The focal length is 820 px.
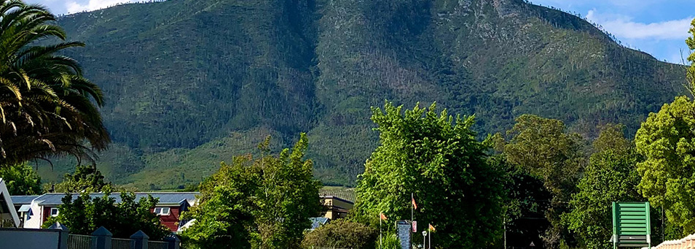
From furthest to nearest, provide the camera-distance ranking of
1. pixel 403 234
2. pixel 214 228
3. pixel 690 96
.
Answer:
pixel 403 234
pixel 690 96
pixel 214 228

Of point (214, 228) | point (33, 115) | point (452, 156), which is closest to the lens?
point (33, 115)

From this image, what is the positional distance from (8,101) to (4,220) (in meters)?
4.41

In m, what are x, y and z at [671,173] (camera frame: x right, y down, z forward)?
(13.89, 2.09, 34.28)

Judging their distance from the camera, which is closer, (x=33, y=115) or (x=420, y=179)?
(x=33, y=115)

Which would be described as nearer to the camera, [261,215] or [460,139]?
[261,215]

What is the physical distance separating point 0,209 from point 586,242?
61604mm

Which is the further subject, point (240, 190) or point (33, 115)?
point (240, 190)

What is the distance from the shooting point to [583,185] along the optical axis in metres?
71.2

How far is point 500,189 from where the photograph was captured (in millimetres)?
60583

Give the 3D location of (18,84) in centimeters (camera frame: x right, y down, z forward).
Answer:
(-898, -109, 2335)

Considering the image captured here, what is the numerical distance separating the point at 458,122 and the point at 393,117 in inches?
219

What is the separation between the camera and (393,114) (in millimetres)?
58413

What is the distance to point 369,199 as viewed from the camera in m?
58.8

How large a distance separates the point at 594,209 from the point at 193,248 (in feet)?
157

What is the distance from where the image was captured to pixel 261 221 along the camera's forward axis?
132 feet

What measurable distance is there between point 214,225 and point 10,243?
31.9 ft

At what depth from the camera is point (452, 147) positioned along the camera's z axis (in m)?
57.2

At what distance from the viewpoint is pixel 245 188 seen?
3158cm

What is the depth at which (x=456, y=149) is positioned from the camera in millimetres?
57672

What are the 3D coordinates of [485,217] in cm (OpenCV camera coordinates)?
(1021, 690, 6011)

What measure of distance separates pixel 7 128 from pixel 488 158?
55291 mm

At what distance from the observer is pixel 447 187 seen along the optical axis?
56620 millimetres
